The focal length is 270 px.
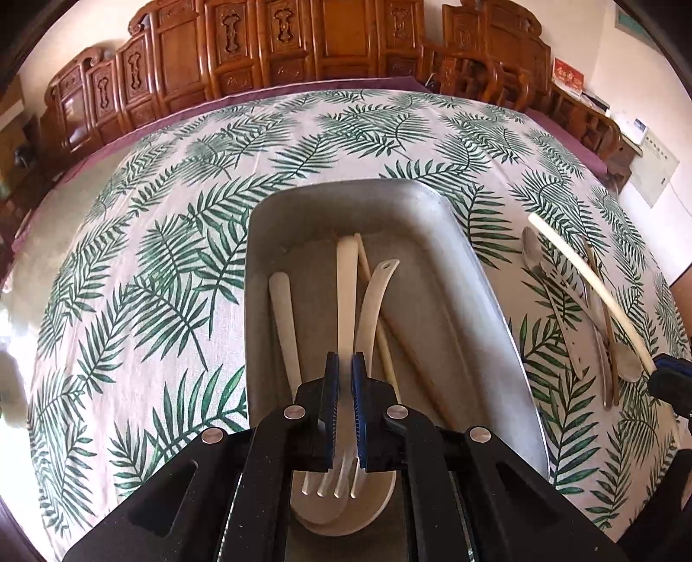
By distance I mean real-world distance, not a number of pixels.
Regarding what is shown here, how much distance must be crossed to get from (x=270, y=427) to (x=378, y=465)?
0.112 feet

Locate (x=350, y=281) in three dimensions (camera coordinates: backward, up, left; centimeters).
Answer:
(-15.8, 0.8, -0.3)

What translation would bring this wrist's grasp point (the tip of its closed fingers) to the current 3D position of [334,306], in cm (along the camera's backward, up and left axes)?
(-4.4, 2.7, 0.7)

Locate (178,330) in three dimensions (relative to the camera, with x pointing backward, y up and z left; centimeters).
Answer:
(-16.6, -2.6, 12.2)

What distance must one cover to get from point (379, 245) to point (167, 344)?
176 millimetres

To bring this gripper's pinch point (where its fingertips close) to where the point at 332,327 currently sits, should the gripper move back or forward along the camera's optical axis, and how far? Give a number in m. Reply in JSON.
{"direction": "forward", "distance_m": 0.037}

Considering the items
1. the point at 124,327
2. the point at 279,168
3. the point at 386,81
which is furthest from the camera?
the point at 386,81

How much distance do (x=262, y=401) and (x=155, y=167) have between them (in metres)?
0.396

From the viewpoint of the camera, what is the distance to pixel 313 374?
15.2 centimetres

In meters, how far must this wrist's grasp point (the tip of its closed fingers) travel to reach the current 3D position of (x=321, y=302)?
0.056

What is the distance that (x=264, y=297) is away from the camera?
156mm

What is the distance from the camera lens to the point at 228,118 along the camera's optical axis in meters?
0.370

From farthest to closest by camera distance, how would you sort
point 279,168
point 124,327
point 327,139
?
point 327,139 → point 279,168 → point 124,327

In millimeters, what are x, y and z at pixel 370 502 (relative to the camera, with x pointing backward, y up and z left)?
(-97, -98, -12)

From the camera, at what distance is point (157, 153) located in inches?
12.84

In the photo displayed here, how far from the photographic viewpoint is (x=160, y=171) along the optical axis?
286 mm

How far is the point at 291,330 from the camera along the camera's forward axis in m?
0.159

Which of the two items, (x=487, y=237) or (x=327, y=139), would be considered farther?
(x=327, y=139)

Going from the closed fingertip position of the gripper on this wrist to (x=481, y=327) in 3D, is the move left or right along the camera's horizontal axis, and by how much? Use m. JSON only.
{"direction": "right", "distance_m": 0.076}

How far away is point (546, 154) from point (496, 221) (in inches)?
12.53

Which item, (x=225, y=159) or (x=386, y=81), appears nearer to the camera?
(x=225, y=159)

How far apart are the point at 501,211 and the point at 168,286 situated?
32.4 cm

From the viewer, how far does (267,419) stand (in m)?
0.076

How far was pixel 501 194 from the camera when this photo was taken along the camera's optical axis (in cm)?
25.1

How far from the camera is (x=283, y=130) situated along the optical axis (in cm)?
32.0

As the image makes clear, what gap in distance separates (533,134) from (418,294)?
54.5cm

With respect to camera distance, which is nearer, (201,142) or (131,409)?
(131,409)
